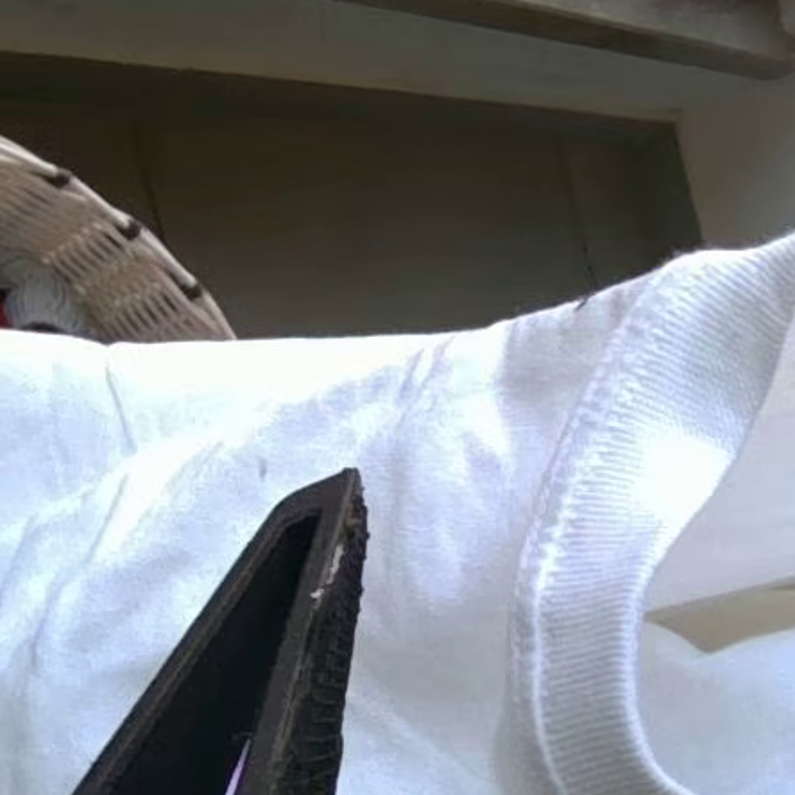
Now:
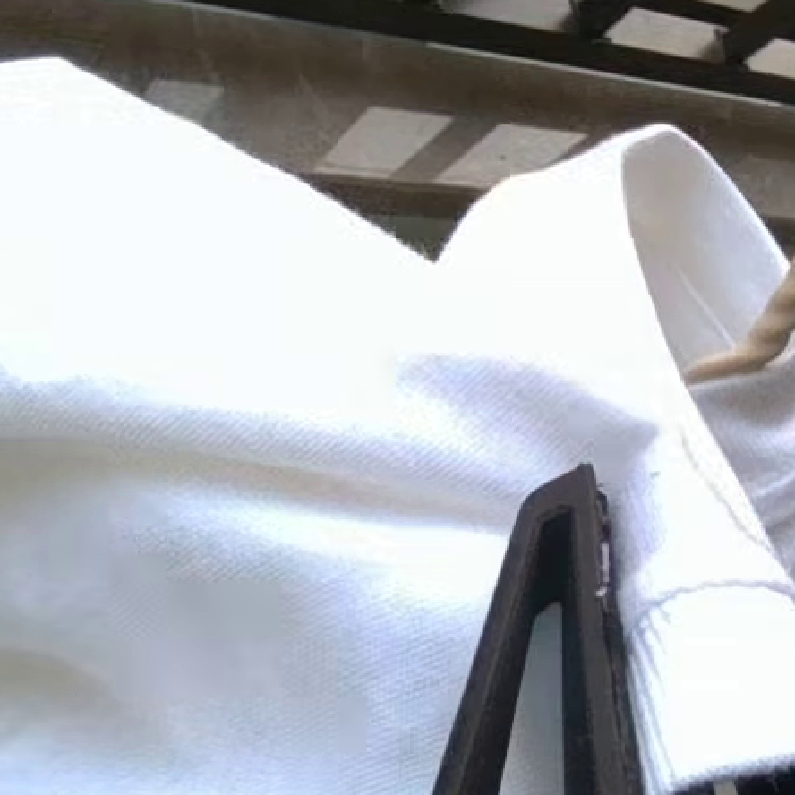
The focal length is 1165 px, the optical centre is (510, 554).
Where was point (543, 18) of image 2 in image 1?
out of view
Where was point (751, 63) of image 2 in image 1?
out of view
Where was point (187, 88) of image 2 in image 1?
out of view
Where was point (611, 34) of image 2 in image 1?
out of view
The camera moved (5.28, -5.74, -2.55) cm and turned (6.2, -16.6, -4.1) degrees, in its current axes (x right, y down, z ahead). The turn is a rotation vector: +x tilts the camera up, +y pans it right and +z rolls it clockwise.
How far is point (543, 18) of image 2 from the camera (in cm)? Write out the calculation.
Same point in image 1: out of view, so can't triangulate
Depth ≈ 73.3 cm
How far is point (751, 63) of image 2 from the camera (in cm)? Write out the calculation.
Same point in image 1: out of view, so can't triangulate
Depth ≈ 84.6 cm
